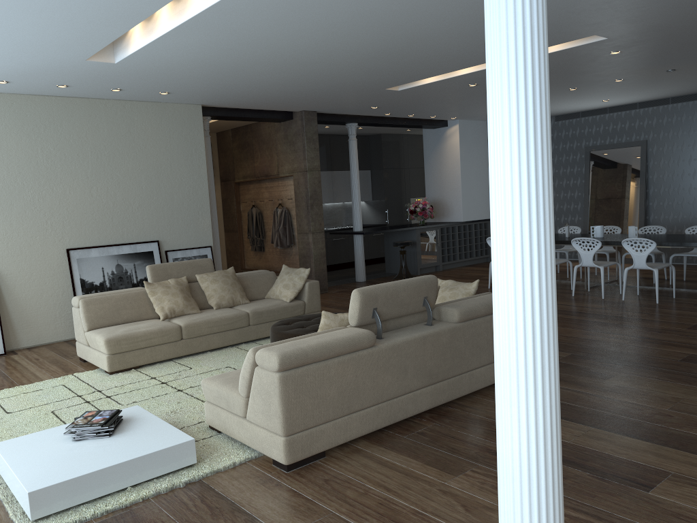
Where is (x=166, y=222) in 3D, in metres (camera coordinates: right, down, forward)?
(-2.50, -0.54, 8.29)

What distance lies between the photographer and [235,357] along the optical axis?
6091 mm

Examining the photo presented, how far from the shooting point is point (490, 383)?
4642mm

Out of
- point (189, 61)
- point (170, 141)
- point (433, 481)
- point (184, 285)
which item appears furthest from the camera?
point (170, 141)

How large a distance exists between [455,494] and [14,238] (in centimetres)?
619

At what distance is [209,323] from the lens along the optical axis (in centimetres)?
634

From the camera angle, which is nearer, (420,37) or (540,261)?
(540,261)

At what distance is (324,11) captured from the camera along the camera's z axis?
470cm

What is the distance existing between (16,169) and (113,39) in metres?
2.88

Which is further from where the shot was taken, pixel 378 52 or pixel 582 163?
pixel 582 163

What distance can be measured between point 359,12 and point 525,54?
11.7ft

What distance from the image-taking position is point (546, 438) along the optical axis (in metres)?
1.65

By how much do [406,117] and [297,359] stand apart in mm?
8656

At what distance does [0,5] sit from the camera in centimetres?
412

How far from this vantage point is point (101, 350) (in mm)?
5789

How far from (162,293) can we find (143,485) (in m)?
3.34

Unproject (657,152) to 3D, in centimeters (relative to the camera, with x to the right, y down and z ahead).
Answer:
(567, -199, 1106)

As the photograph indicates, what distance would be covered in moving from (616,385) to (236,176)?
848cm

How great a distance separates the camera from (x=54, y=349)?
709 cm

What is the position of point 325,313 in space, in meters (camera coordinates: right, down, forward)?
(-0.16, 0.35, 4.08)

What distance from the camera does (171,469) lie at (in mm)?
3485

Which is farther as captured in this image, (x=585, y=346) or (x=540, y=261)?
(x=585, y=346)

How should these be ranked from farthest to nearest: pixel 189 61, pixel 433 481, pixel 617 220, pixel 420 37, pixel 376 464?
pixel 617 220 > pixel 189 61 > pixel 420 37 > pixel 376 464 > pixel 433 481
